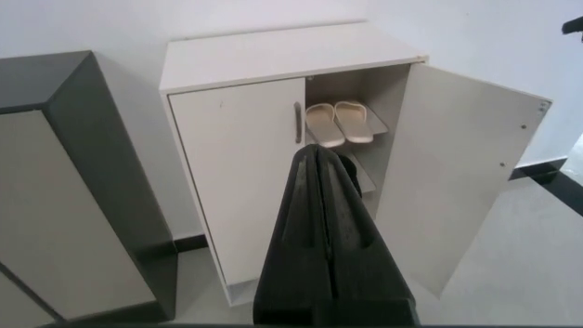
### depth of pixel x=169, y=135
33.8 inches

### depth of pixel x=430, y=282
31.2 inches

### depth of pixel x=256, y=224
30.3 inches

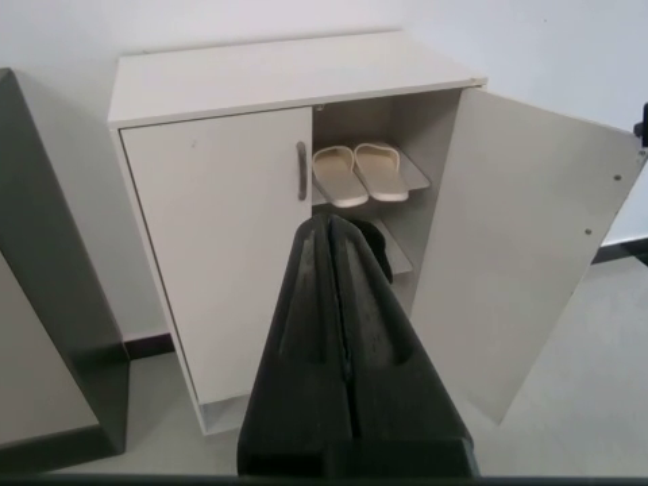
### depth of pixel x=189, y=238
25.3 inches

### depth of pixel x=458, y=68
25.5 inches

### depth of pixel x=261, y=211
25.6 inches

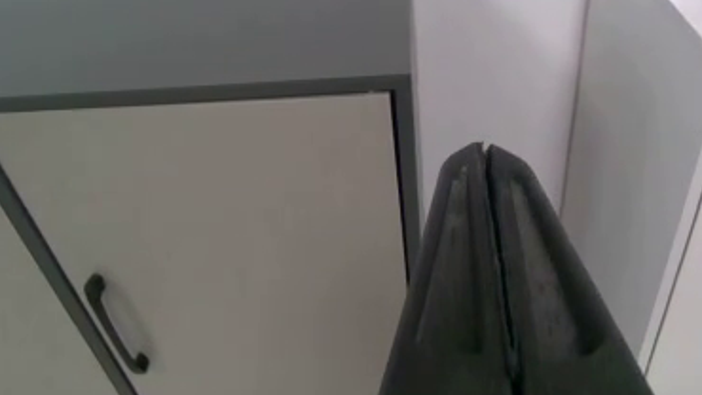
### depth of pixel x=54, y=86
14.9 inches

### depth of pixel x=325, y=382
20.8 inches

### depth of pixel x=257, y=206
16.0 inches

